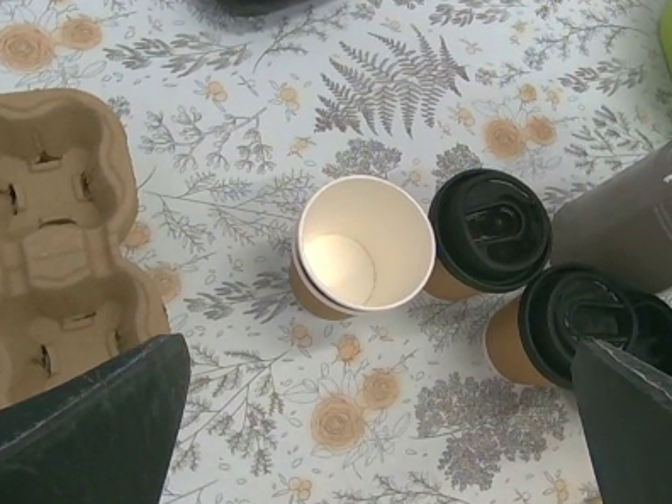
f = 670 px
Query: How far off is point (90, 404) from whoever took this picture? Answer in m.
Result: about 0.105 meters
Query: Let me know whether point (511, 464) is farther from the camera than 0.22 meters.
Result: yes
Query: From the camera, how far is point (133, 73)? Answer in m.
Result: about 0.520 meters
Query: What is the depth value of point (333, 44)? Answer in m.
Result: about 0.571 meters
